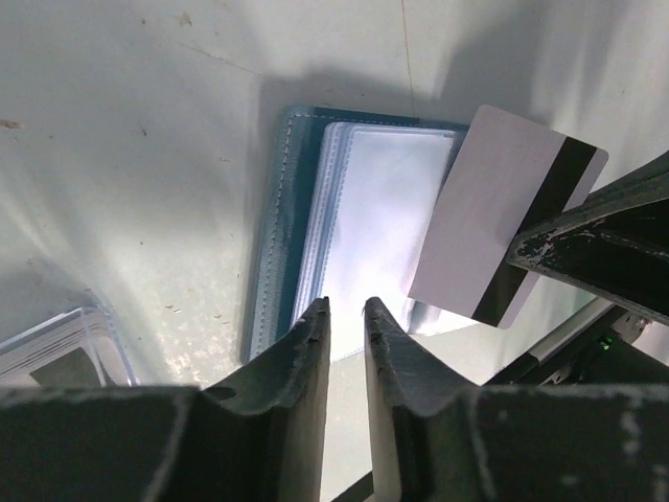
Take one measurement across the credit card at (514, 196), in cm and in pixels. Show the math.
Real size ≈ 8.5 cm
Edge pixels: (462, 315), (545, 126)
Size in pixels = √((545 − 462)² + (315 − 126)²) = 206 px
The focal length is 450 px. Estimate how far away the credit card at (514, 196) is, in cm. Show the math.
Depth = focal length × real size / size in pixels = 450 × 8.5 / 206 = 18.6 cm
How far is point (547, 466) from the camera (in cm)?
3.1
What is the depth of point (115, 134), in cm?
11.5
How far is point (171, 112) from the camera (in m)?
0.12
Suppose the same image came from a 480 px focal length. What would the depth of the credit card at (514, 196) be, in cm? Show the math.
Depth = focal length × real size / size in pixels = 480 × 8.5 / 206 = 19.8 cm
